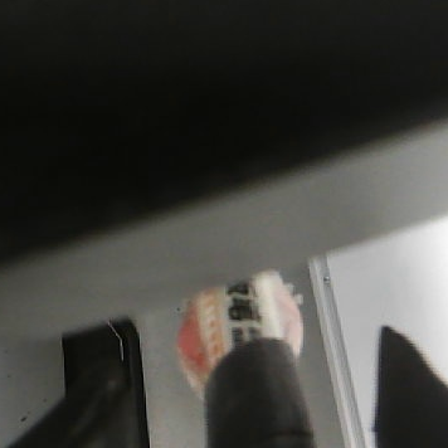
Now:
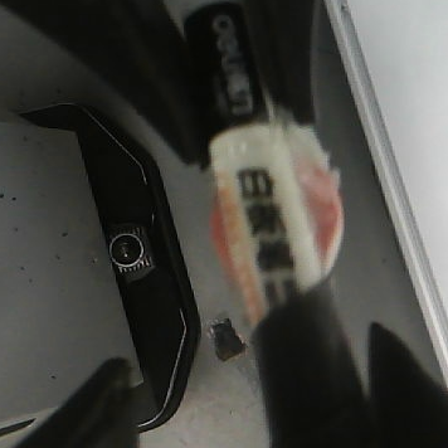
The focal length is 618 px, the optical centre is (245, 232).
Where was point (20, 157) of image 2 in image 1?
out of view
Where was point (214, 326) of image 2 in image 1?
out of view
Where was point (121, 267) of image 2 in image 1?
out of view
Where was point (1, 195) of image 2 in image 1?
out of view
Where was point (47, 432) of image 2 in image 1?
on the gripper
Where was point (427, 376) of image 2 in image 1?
on the gripper
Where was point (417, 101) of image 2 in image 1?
hidden
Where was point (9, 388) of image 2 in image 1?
out of view
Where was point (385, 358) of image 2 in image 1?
on the gripper
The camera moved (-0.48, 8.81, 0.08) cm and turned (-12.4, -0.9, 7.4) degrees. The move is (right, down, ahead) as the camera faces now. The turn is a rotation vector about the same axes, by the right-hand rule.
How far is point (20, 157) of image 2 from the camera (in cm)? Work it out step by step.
Match in image 1: out of view, so can't triangulate
Depth ≈ 74.5 cm
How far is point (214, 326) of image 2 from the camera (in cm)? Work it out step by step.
Match in image 1: out of view, so can't triangulate
Depth ≈ 110.8 cm
